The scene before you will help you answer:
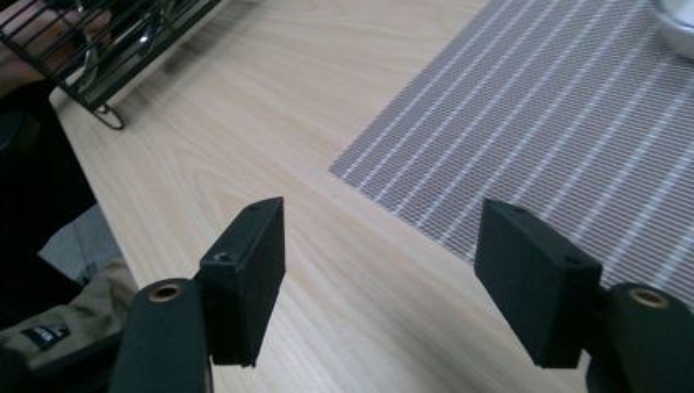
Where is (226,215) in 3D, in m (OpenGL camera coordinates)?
(-0.070, -0.011, -0.207)

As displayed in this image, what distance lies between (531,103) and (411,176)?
65 millimetres

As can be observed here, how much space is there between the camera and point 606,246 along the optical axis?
0.398ft

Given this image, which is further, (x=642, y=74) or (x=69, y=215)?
(x=69, y=215)

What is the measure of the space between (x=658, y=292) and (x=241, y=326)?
76mm

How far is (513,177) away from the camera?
149 millimetres

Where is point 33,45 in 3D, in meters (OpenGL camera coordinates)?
(-0.325, 0.157, -0.367)

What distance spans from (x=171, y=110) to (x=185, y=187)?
0.361 ft

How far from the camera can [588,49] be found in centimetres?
16.9

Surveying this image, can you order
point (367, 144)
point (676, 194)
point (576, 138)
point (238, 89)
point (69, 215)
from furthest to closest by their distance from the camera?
point (69, 215) → point (238, 89) → point (367, 144) → point (576, 138) → point (676, 194)

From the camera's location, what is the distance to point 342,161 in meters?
0.193

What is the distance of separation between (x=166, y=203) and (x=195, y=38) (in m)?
0.233

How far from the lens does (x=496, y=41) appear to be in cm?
19.7

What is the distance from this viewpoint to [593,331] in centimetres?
6.5

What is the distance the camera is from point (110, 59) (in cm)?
35.0

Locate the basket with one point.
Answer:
(105, 49)

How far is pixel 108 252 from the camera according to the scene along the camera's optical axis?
1403mm

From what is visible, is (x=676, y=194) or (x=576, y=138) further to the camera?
(x=576, y=138)
